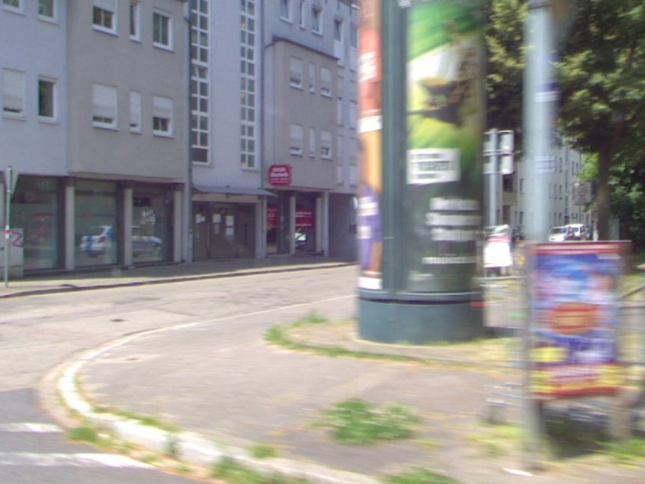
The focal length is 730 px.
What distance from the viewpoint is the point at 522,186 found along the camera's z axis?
6340 cm

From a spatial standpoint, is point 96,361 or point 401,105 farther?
point 96,361

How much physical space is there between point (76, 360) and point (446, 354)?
181 inches

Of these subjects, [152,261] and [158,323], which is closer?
[158,323]

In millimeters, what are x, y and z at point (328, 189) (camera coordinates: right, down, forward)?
(287, -2347, 33678)

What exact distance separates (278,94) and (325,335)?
22863 mm

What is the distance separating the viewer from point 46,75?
69.2 feet

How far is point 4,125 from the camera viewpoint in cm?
1990

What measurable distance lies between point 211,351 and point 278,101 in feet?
75.4

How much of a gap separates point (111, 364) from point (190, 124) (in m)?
18.8

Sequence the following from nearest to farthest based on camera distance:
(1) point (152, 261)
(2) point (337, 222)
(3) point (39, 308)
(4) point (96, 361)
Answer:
(4) point (96, 361)
(3) point (39, 308)
(1) point (152, 261)
(2) point (337, 222)

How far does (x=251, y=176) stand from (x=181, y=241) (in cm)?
469

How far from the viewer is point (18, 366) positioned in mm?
8581

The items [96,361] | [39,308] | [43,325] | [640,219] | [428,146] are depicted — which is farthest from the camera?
[640,219]

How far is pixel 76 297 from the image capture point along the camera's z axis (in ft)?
53.1

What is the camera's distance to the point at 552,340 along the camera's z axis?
414 cm

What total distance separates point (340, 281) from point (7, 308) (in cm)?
931

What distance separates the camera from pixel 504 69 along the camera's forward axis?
675 inches

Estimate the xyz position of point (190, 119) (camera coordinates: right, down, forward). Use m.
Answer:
(-4.71, -4.20, 26.28)

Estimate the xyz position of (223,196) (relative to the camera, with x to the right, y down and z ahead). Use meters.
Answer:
(-3.76, -1.66, 27.95)

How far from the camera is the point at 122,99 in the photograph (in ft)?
75.1

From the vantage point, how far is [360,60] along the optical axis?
26.7 feet

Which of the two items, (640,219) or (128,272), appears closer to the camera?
(128,272)
